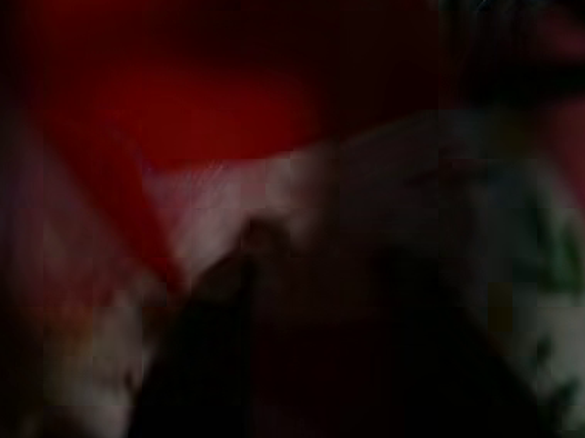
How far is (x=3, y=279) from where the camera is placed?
0.101 m

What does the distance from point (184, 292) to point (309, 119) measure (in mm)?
36

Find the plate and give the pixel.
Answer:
(519, 324)

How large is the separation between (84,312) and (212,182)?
0.031 metres

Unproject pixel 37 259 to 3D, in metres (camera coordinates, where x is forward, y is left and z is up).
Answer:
(0.102, 0.043, -0.007)

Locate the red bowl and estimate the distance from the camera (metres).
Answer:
[196, 16], 0.102 metres

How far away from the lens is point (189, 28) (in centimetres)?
10.2

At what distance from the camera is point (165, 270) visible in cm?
10.5

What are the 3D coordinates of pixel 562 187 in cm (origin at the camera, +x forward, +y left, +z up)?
(11.2, -4.7, 0.6)

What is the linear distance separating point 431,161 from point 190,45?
44mm

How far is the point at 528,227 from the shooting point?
11.0 cm

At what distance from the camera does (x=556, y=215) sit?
4.47 inches

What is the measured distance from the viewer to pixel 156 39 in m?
0.102

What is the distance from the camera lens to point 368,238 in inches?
4.10

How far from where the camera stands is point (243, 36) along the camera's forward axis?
10.2cm

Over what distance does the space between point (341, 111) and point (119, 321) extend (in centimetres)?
5.1
